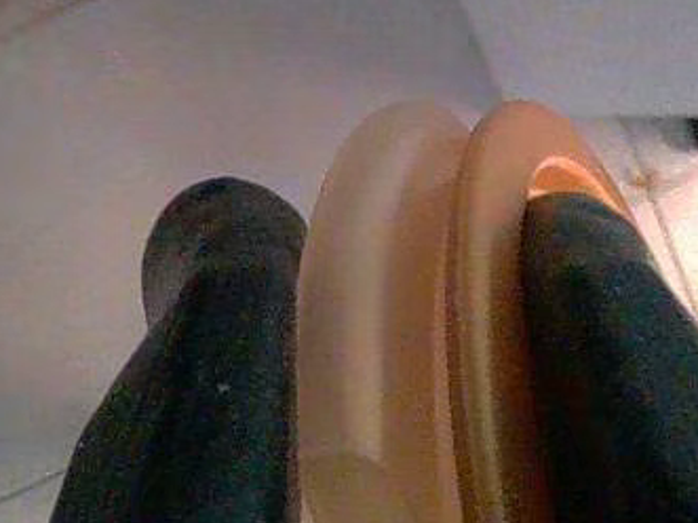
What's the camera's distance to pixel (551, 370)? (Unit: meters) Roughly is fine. Looks like 0.07 m.
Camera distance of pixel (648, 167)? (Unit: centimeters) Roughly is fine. 69 cm.
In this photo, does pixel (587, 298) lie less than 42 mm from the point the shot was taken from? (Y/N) N
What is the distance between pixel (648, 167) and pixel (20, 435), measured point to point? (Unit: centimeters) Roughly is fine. The distance is about 53 cm.
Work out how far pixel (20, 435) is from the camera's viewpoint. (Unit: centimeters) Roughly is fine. Pixel (20, 435) sits about 65 cm away.
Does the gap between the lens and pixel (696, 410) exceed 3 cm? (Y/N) Y
